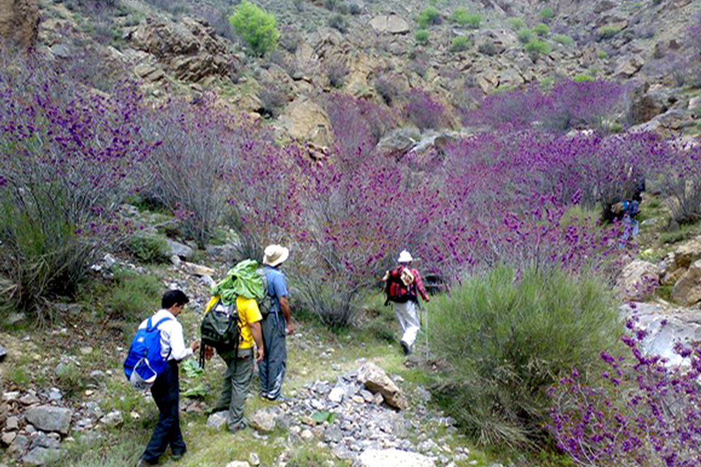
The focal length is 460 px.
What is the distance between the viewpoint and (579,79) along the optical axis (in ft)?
94.5

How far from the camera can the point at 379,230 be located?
7.57 metres

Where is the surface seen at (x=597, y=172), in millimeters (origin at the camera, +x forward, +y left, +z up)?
(11270, -6158, 1519)

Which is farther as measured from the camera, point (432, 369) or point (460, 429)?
point (432, 369)

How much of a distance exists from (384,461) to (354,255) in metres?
3.75

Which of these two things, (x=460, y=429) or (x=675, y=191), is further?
(x=675, y=191)

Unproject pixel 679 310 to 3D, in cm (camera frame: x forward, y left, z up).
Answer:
(608, -445, -104)

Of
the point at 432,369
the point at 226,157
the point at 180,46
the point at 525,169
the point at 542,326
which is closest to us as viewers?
the point at 542,326

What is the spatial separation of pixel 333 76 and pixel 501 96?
9.74 metres

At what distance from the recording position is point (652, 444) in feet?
8.96

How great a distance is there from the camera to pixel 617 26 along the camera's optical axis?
41343 millimetres

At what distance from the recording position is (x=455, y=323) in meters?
5.00

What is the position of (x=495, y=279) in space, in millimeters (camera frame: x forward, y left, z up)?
(5050, -1621, -516)

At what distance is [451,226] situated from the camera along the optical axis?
27.5 ft

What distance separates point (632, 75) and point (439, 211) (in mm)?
27064

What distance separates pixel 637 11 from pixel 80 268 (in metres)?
50.5

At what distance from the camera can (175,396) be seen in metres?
3.74

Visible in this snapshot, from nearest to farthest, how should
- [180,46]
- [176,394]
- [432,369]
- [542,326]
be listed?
1. [176,394]
2. [542,326]
3. [432,369]
4. [180,46]

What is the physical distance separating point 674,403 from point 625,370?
119 cm

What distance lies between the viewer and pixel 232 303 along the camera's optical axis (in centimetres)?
419

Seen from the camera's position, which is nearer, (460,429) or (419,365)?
(460,429)

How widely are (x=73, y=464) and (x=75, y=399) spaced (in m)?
0.88

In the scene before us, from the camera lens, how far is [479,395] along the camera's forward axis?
4.74 meters
